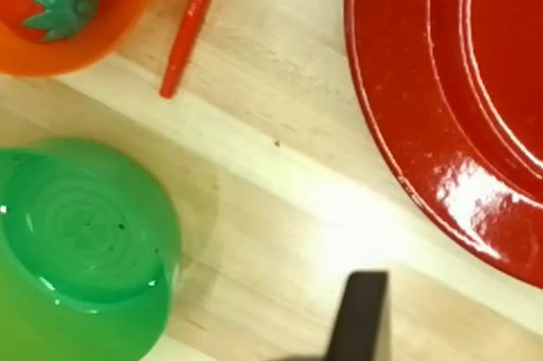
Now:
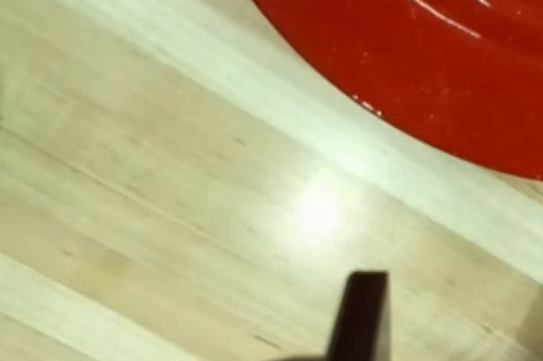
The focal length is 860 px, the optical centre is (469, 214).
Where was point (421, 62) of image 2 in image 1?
[519, 229]
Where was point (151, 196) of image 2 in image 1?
[322, 315]
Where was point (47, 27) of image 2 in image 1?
[257, 207]
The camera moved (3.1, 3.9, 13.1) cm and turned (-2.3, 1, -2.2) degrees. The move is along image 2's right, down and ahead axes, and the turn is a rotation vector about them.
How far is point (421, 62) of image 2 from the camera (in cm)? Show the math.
Match in image 1: (519, 229)
Lens distortion: small
Without the rotation = (519, 229) rotated by (2.3, -1, 2.2) degrees = (504, 196)
Disparity in y = 196 - 62 = 134 px
Pixels from centre = 196 - 214 = -18 px
Depth = (focal length * move down - pixels from centre * move ahead) / disparity = (860 * 3.9 - (-18) * 13.1) / 134 = (3354 - (-235.8)) / 134 = 3589.8 / 134 = 26.8 cm
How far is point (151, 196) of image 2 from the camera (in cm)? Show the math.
Match in image 1: (322, 315)
Lens distortion: small
Without the rotation = (322, 315) rotated by (2.3, -1, 2.2) degrees = (304, 274)
Disparity in x = 304 - 151 = 153 px
Pixels from centre = 304 - 469 = -165 px
Depth = (focal length * move right - pixels from centre * move ahead) / disparity = (860 * 3.1 - (-165) * 13.1) / 153 = (2666 - (-2161.5)) / 153 = 4827.5 / 153 = 31.6 cm
